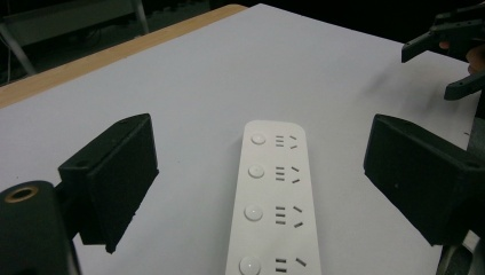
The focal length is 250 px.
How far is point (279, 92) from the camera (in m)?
0.38
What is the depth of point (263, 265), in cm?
17.6
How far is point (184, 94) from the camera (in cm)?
37.1
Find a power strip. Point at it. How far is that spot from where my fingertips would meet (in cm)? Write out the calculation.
Where the fingertips would meet: pixel (264, 142), depth ~ 11.2 cm
Power strip: pixel (269, 194), depth ~ 21.7 cm
Forward = object depth - fingertip depth = 21.7 - 11.2 = 10.5 cm
Right of the fingertips ~ 1.4 cm
Down from the fingertips ~ 4.7 cm
Total distance = sqrt(forward**2 + right**2 + down**2) = sqrt(10.5**2 + 1.4**2 + 4.7**2) = 11.6 cm
